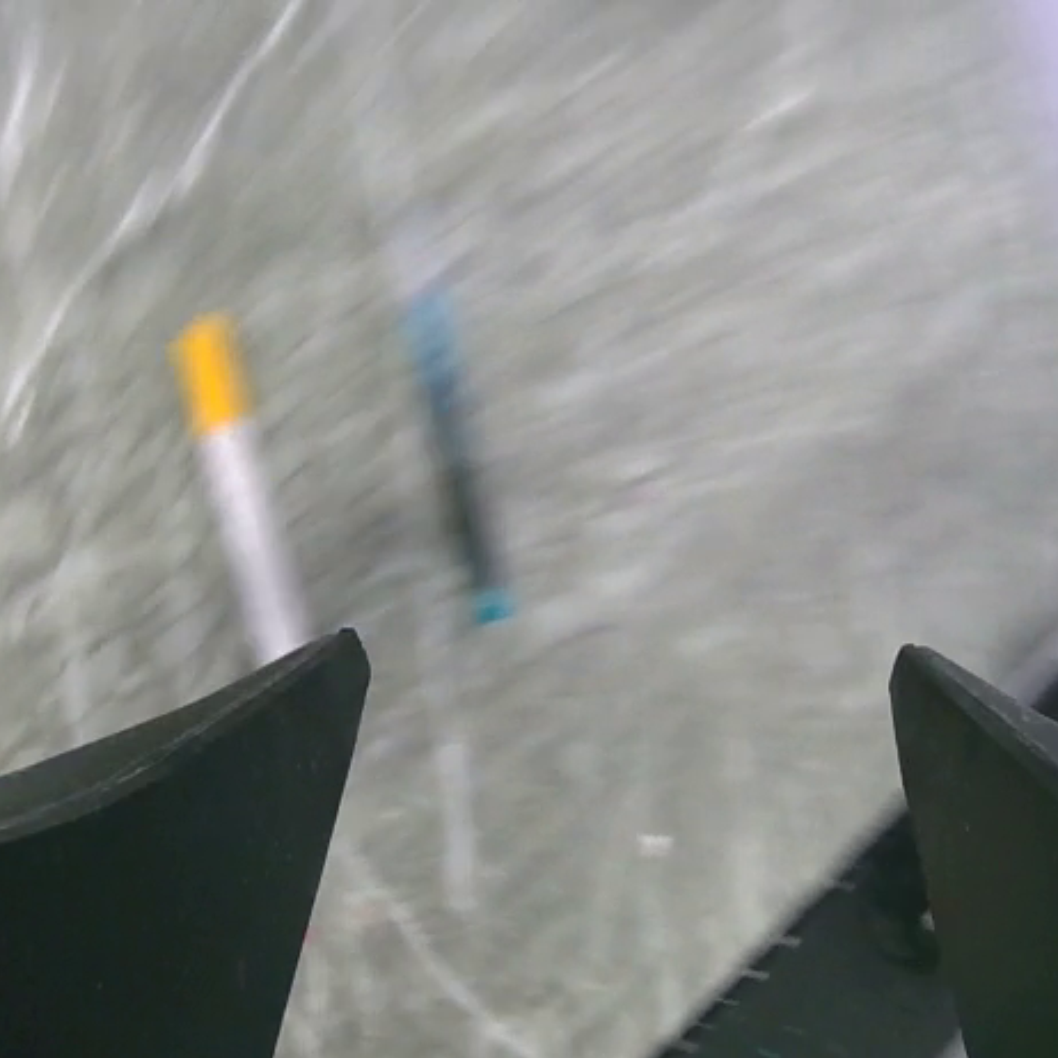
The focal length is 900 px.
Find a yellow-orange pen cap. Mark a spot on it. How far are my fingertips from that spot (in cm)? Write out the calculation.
Where the fingertips would meet: at (629, 662), depth ≈ 14.9 cm
Yellow-orange pen cap: at (207, 360), depth ≈ 27.1 cm
Forward = object depth - fingertip depth = 27.1 - 14.9 = 12.2 cm
Right of the fingertips ≈ -13.4 cm
Down from the fingertips ≈ -7.7 cm
Distance = √(forward² + right² + down²) = √(12.2² + (-13.4)² + (-7.7)²) = 19.7 cm
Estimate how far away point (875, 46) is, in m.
0.450
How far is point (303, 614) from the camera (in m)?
0.285
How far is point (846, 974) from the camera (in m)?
0.410
